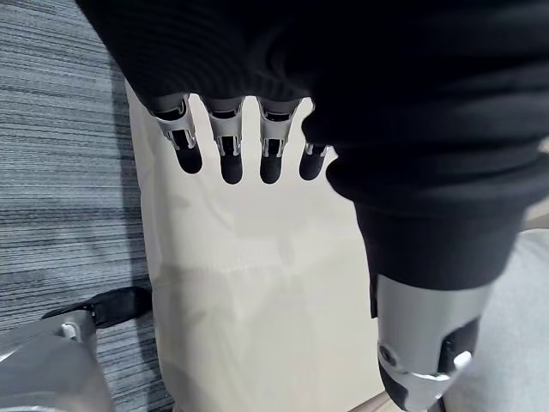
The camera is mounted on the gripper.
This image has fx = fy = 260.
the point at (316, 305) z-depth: 26 centimetres
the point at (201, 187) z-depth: 26 centimetres
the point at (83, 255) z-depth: 51 centimetres
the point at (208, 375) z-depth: 24 centimetres
